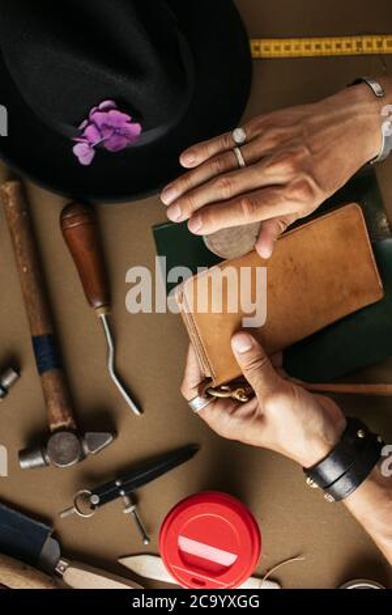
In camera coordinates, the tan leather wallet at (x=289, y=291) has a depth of 857 mm.
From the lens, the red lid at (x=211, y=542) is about 847 mm away.
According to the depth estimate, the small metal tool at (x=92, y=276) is 872 mm from the camera.
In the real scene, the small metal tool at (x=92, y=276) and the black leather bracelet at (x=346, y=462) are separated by 276 mm, point to point.
